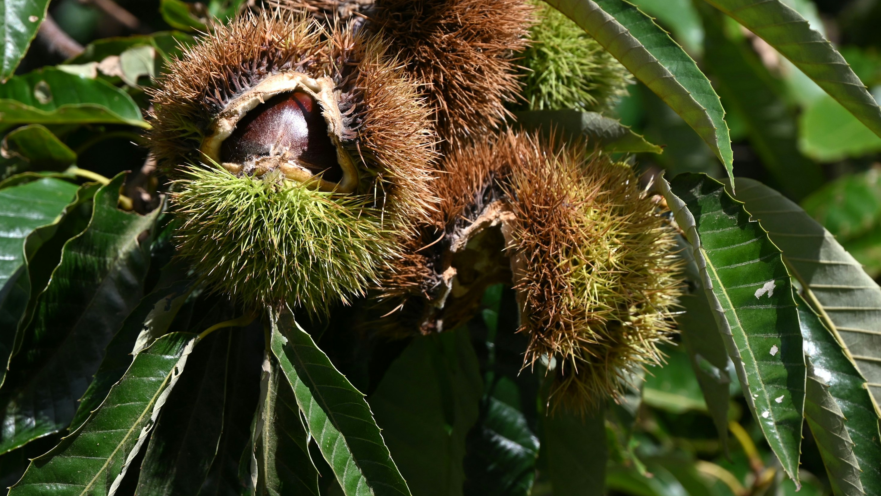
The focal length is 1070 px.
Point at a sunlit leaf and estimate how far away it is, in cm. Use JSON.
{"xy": [747, 306], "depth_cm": 24.0}
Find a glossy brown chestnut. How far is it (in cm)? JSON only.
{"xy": [285, 135], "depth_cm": 23.8}
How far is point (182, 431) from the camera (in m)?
0.254
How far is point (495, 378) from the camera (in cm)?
30.6
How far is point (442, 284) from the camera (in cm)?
25.5
